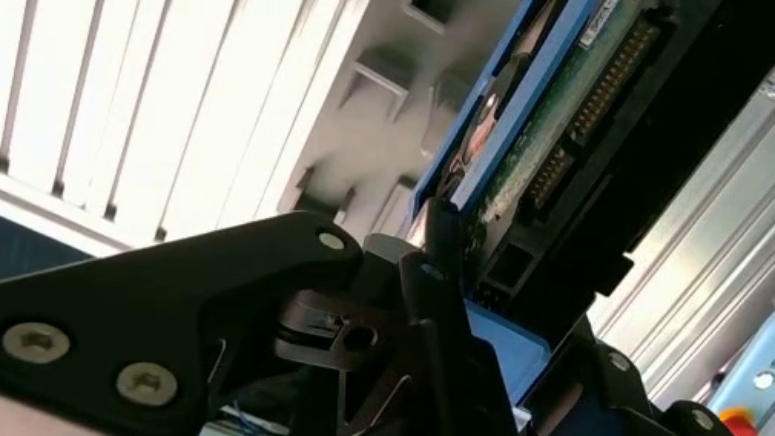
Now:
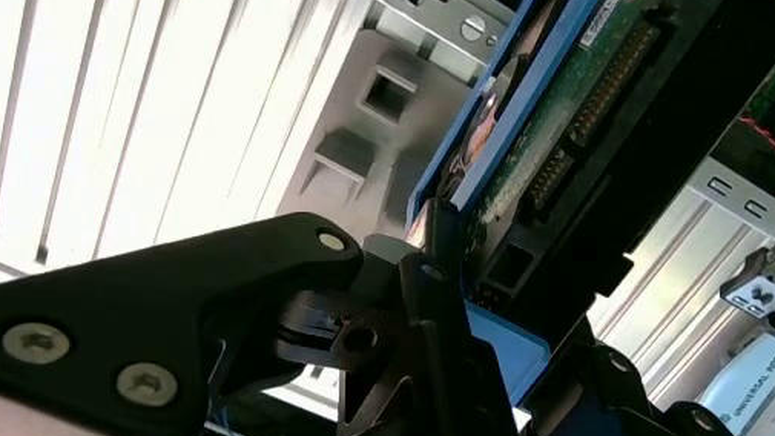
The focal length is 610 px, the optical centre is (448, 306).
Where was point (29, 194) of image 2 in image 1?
[46, 119]
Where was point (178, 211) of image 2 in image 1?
[201, 144]
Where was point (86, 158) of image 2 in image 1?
[107, 79]
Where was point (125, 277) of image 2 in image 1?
on the gripper
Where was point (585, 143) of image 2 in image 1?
moved
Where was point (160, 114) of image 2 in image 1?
[187, 29]
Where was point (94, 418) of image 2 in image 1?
on the gripper
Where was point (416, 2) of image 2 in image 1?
out of view
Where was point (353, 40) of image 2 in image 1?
out of view
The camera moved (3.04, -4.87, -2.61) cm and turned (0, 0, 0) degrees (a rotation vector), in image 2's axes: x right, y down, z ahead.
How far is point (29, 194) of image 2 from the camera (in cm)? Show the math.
Same point in image 1: (46, 119)
Lens distortion: small
With the camera's turn undone = (46, 119) rotated by (0, 0, 0) degrees = (46, 119)
Parallax in y = 119 − 194 = -75 px
Pixels from centre = 119 − 306 = -187 px
Depth = (focal length × move down − pixels from centre × move ahead) / parallax = (610 × (-4.87) − (-187) × (-2.61)) / (-75) = (-2970.7 − 488.07) / (-75) = -3458.77 / (-75) = 46.1 cm
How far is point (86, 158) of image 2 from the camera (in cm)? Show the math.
Same point in image 1: (107, 79)
Lens distortion: small
With the camera's turn undone = (107, 79) rotated by (0, 0, 0) degrees = (107, 79)
Parallax in y = 79 − 158 = -79 px
Pixels from centre = 79 − 306 = -227 px
Depth = (focal length × move down − pixels from centre × move ahead) / parallax = (610 × (-4.87) − (-227) × (-2.61)) / (-79) = (-2970.7 − 592.47) / (-79) = -3563.17 / (-79) = 45.1 cm
